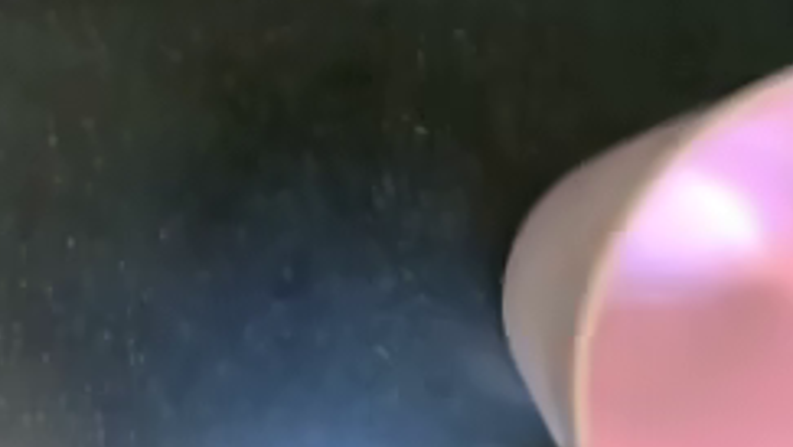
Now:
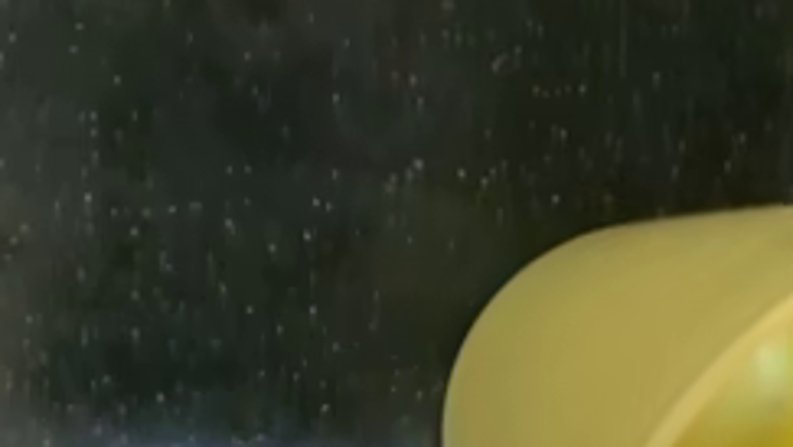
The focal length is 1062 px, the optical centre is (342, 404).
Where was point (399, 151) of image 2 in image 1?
out of view
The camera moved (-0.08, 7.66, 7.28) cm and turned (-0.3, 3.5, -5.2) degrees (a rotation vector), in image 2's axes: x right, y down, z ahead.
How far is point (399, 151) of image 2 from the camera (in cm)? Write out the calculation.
Same point in image 1: out of view, so can't triangulate
Estimated depth ≈ 15.4 cm
